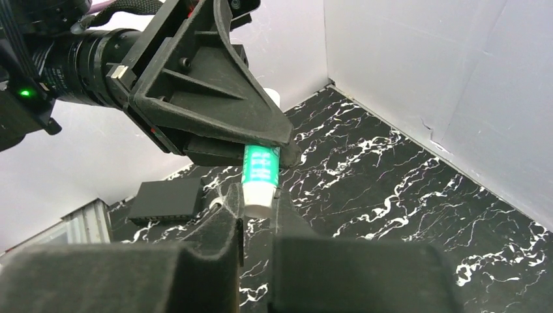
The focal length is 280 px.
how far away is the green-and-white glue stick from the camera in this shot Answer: The camera is 0.146 m from the green-and-white glue stick.
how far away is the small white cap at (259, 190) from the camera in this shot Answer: The camera is 0.132 m from the small white cap at (259, 190).
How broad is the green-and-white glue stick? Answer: Close to 0.018 m.
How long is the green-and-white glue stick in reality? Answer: 0.037 m or so.
